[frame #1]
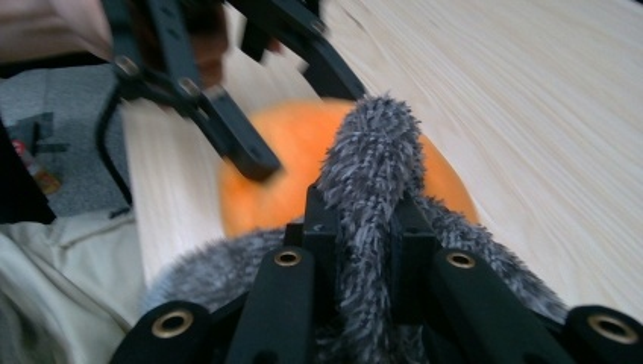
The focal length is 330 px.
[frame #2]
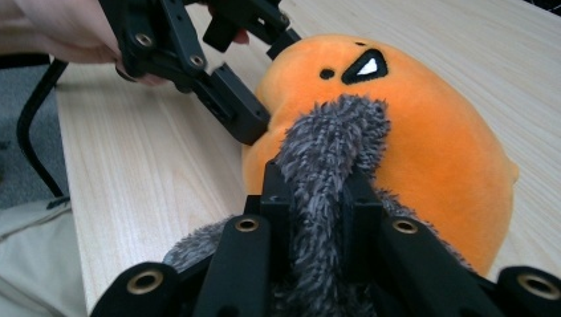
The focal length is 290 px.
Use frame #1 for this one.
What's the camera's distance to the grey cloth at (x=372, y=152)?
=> approx. 9.0 centimetres
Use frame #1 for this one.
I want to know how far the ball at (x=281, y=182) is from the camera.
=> approx. 11.6 centimetres
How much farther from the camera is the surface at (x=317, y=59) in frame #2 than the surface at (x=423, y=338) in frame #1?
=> 5.0 centimetres
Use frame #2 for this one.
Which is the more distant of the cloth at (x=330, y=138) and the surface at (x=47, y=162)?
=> the surface at (x=47, y=162)
